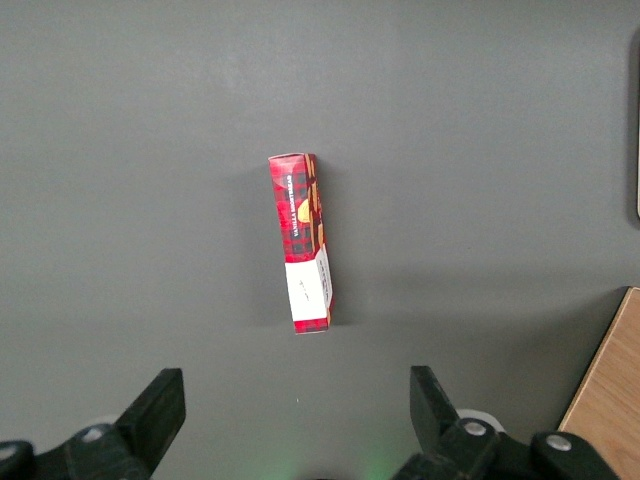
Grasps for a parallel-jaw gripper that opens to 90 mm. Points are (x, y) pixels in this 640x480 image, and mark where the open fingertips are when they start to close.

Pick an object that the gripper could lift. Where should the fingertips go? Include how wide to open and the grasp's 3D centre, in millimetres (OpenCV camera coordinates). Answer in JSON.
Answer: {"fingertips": [[279, 245], [324, 239]], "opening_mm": 56, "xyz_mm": [-26, -3, 477]}

